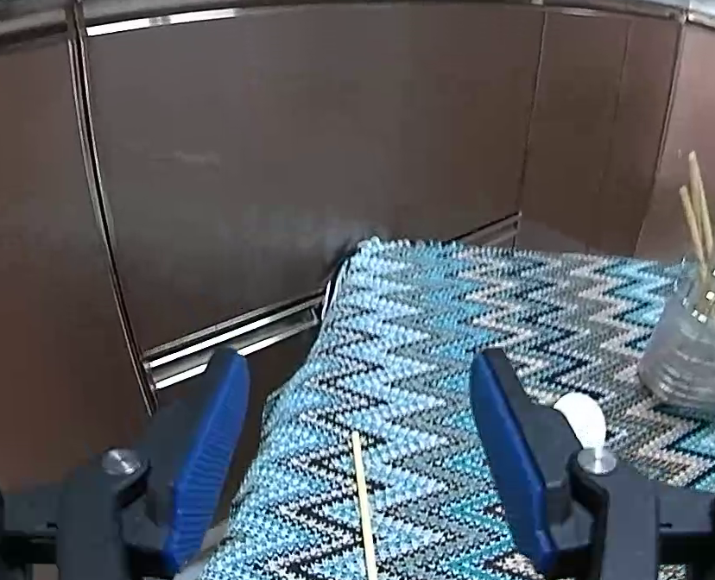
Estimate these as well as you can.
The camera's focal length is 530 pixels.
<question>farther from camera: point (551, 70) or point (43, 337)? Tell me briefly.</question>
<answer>I think point (551, 70).</answer>
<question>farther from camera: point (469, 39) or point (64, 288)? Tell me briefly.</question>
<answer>I think point (469, 39).</answer>
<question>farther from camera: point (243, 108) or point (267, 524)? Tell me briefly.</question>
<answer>I think point (243, 108).</answer>
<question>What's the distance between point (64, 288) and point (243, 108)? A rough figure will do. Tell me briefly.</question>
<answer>Approximately 215 mm.</answer>
